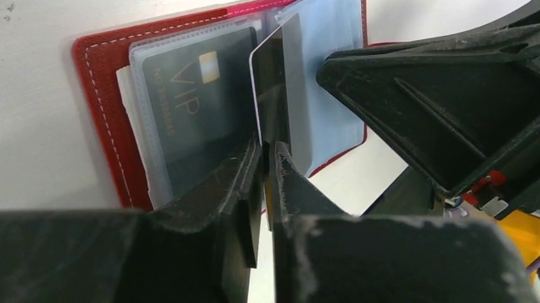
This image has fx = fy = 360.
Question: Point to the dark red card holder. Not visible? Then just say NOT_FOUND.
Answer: column 97, row 94

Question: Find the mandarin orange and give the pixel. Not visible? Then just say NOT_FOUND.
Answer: NOT_FOUND

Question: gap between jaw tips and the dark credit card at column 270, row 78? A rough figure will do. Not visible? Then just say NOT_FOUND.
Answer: 29 mm.

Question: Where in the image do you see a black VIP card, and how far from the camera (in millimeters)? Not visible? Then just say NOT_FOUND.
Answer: column 196, row 103, 135 mm

